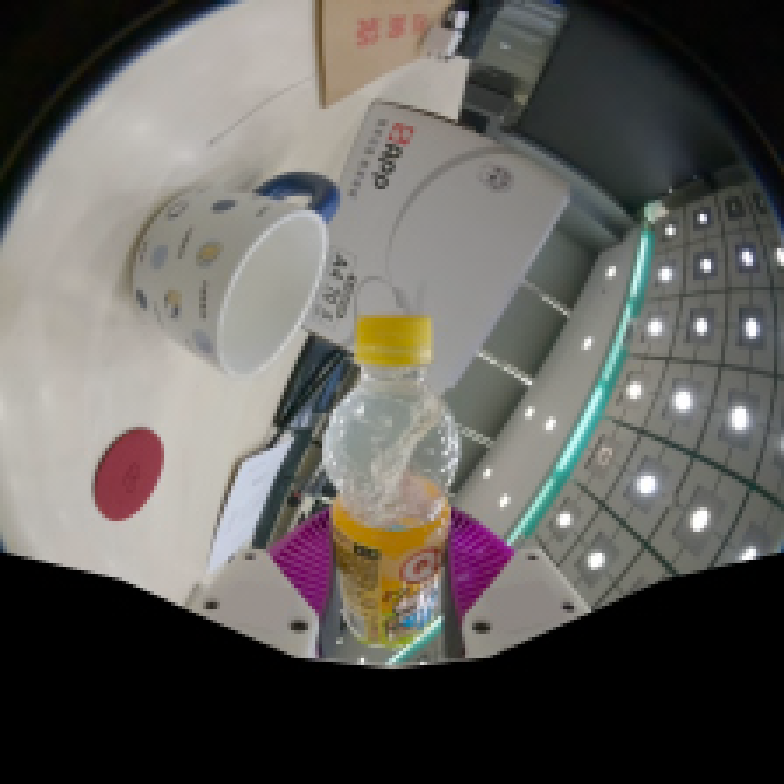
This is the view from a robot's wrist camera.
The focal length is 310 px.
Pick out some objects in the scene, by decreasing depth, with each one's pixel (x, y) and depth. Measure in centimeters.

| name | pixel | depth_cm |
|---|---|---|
| white paper sheet | [239, 516] | 48.9 |
| white paper box | [435, 218] | 26.9 |
| white mug | [232, 278] | 9.9 |

